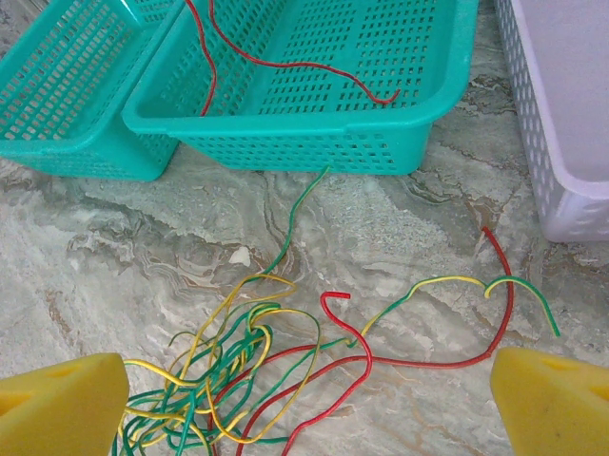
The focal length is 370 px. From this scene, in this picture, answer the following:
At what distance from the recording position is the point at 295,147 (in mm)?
274

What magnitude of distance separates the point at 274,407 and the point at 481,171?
0.769 ft

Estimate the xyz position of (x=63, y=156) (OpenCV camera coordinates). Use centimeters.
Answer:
(-23.6, -7.0, 35.8)

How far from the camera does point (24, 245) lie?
43.8 centimetres

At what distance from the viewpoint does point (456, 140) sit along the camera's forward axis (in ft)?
1.016

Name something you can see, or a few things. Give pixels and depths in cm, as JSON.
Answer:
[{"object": "pale lilac basket", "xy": [571, 114], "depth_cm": 28.2}, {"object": "table", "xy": [409, 218], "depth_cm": 29.0}]

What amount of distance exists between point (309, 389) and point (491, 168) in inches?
8.43

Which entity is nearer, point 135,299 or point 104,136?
point 104,136

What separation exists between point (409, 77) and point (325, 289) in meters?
0.221

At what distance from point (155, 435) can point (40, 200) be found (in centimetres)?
35.6

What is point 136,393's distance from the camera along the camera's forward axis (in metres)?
0.295

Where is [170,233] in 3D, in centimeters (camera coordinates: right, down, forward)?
(-13.4, 0.5, 36.7)

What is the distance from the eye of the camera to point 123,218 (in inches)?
15.81

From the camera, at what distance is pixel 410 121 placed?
0.663 ft

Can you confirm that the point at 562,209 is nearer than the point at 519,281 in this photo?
Yes

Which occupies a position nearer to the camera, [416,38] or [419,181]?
[419,181]

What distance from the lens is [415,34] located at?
0.380 metres

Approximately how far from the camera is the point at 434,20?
14.98 inches
